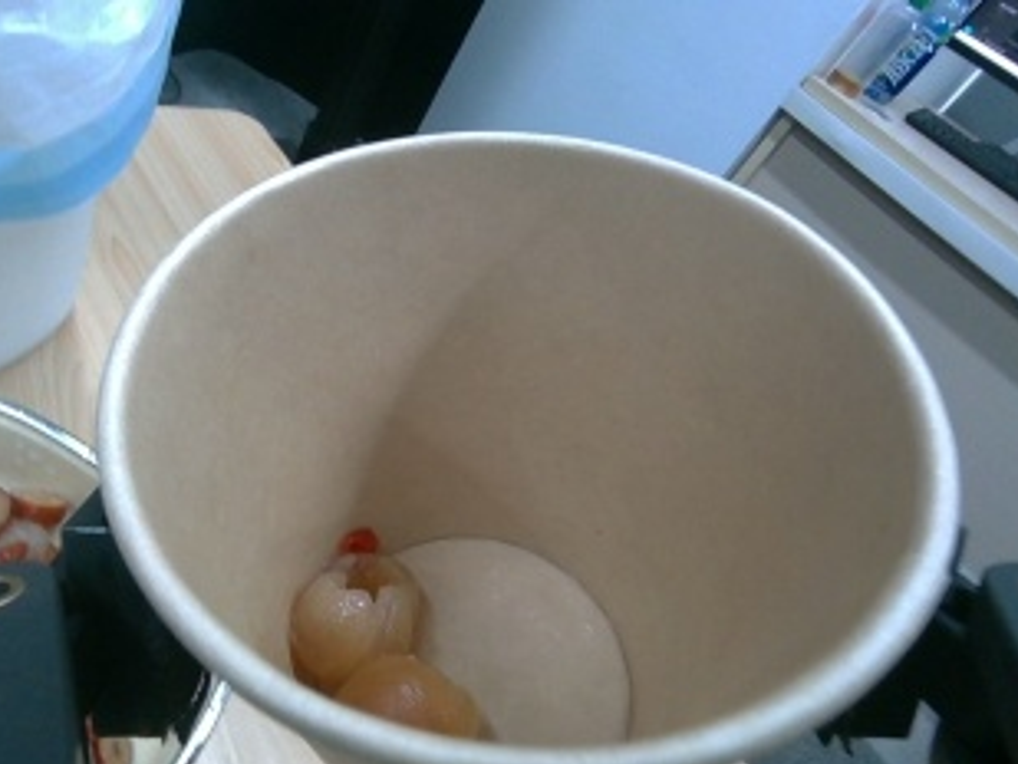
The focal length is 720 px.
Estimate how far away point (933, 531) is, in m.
0.062
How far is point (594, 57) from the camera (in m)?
1.502
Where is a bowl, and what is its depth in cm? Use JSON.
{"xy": [499, 347], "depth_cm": 13.3}
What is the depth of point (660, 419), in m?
0.119
